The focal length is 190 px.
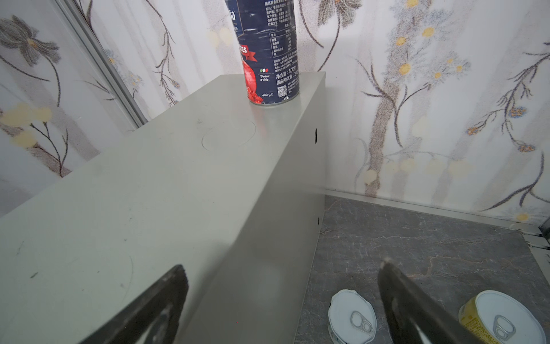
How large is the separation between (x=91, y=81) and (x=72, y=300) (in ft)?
2.44

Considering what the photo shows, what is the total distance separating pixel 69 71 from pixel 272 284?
0.78 meters

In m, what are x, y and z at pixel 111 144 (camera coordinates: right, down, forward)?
(-0.588, -0.067, 0.664)

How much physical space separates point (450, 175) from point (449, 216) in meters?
0.10

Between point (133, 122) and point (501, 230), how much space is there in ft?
3.68

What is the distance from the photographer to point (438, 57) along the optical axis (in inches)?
13.94

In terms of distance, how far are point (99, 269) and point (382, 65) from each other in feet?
1.58

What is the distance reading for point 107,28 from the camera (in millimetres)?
543

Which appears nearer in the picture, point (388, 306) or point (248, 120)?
point (388, 306)

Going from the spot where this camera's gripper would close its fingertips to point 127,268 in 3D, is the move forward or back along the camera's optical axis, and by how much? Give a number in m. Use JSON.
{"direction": "forward", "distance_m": 0.023}

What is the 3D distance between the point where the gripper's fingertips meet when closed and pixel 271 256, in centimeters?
9.3

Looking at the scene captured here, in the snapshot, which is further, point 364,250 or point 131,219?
point 364,250

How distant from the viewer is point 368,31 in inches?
14.39

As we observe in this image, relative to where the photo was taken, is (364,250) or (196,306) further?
(364,250)

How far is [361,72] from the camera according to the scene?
1.348 feet

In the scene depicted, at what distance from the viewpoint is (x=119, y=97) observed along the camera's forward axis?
0.66m

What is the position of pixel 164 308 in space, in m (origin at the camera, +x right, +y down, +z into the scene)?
(-0.050, 0.057, 0.082)

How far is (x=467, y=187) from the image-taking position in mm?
472

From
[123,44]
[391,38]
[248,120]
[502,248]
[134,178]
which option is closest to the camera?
[134,178]

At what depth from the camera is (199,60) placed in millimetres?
518

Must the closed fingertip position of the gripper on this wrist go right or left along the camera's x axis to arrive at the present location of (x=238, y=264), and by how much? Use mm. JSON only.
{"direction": "left", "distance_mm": 28}

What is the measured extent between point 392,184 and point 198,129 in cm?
51.8

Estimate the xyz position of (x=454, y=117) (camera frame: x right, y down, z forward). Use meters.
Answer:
(0.353, -0.093, 0.400)

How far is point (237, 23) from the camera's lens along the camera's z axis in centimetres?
20.5

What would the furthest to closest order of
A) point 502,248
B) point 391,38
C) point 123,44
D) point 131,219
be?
point 123,44 > point 502,248 > point 391,38 > point 131,219

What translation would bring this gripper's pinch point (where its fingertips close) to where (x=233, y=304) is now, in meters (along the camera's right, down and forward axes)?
(-0.031, 0.034, 0.031)

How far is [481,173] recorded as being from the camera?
44.5 cm
